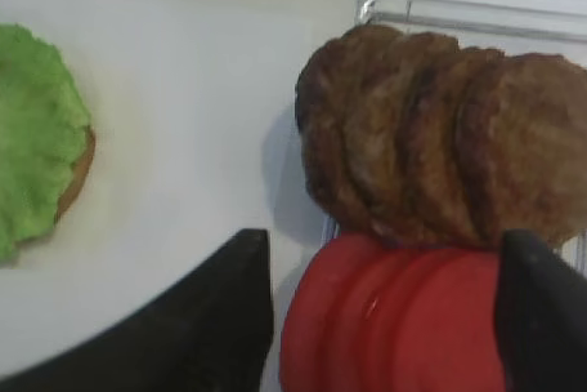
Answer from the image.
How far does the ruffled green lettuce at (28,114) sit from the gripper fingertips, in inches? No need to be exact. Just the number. 10
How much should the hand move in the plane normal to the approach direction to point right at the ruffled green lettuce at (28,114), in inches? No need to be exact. left by 7, down by 1
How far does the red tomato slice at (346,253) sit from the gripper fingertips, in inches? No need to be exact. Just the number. 5
